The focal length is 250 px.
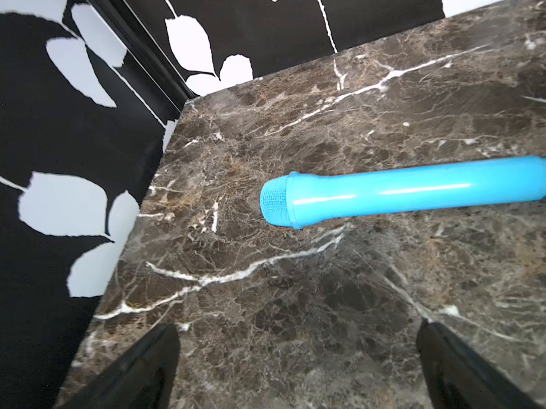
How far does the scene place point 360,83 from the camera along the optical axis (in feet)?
1.01

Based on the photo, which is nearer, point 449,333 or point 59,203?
point 449,333

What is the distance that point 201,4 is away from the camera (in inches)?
15.19

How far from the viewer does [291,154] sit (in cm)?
29.9

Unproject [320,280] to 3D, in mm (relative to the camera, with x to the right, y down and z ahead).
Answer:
(41, 60, 212)

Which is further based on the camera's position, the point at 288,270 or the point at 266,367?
the point at 288,270

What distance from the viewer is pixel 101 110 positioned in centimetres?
38.5

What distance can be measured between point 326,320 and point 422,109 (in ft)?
0.73

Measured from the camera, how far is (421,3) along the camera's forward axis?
0.33m

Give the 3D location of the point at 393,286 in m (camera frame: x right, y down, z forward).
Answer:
(0.092, 0.058, 0.185)

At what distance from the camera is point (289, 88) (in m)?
0.37

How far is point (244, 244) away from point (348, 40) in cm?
34.6

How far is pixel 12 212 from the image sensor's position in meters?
0.29

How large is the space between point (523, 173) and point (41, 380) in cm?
48.5

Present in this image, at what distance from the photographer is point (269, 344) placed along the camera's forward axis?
0.21 metres

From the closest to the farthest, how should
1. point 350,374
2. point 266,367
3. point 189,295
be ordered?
point 350,374, point 266,367, point 189,295

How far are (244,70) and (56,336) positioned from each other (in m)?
0.44

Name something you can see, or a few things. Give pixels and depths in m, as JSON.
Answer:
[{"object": "blue tube", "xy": [421, 192], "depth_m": 0.183}]
